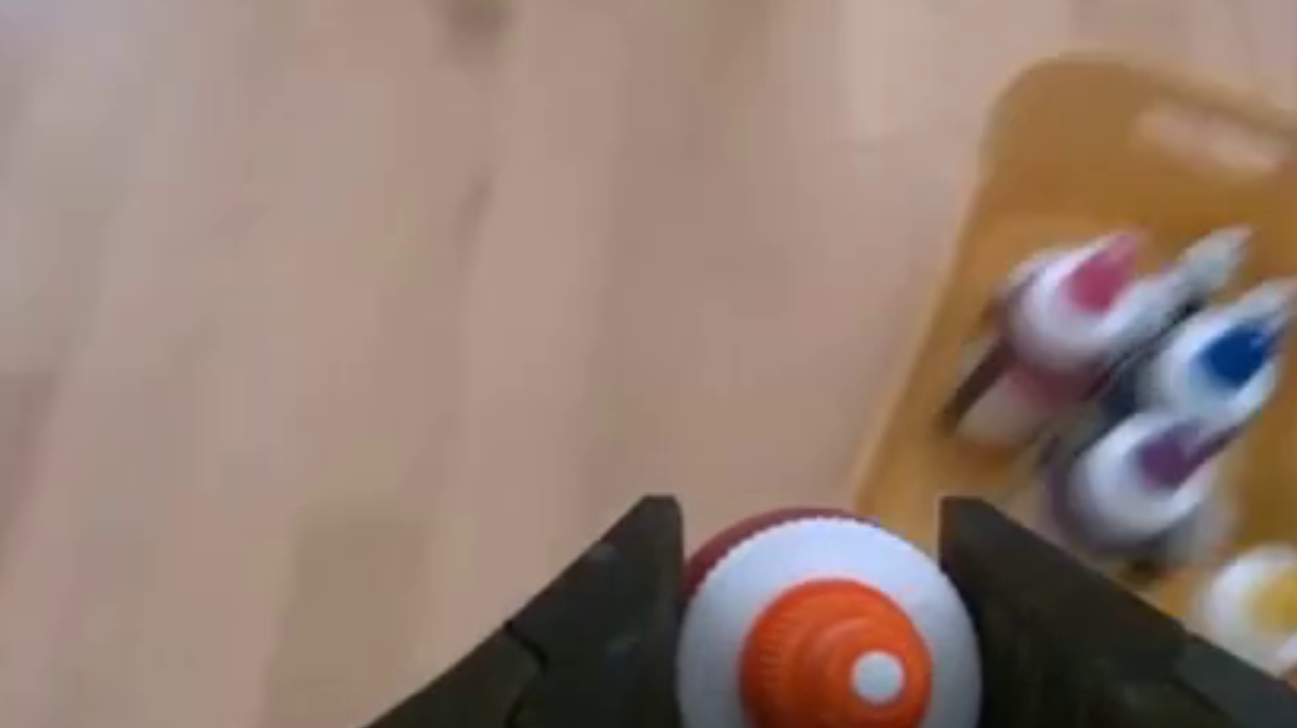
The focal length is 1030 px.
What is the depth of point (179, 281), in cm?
37.7
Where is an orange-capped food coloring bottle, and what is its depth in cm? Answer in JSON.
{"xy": [824, 656], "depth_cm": 8.1}
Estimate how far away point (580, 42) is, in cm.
42.3
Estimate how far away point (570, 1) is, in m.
0.430
